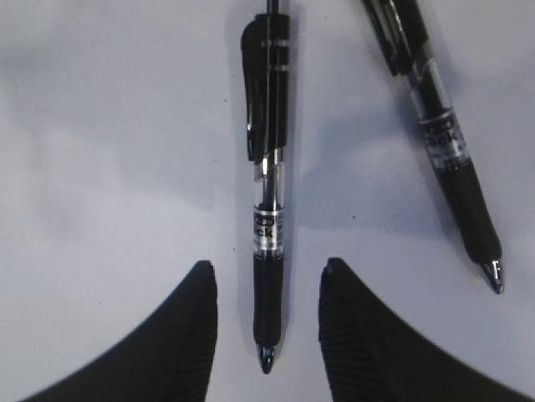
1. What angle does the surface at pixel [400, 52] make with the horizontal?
22°
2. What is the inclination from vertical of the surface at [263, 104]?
86°
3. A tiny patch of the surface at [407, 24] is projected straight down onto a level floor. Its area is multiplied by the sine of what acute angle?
87°
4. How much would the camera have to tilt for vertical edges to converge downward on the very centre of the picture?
20°
